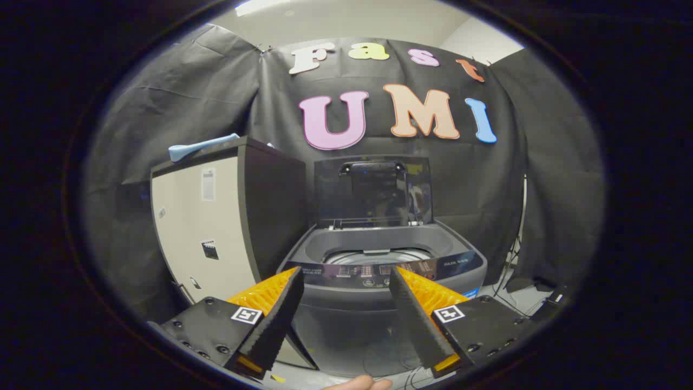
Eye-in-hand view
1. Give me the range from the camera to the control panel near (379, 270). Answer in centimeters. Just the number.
26.7
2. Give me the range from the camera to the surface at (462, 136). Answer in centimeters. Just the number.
63.7
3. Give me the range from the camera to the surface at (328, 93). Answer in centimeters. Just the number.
66.1
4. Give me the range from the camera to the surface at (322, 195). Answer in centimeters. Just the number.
52.4
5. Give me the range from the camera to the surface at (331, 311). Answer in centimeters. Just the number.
21.4
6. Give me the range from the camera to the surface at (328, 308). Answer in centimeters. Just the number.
21.4
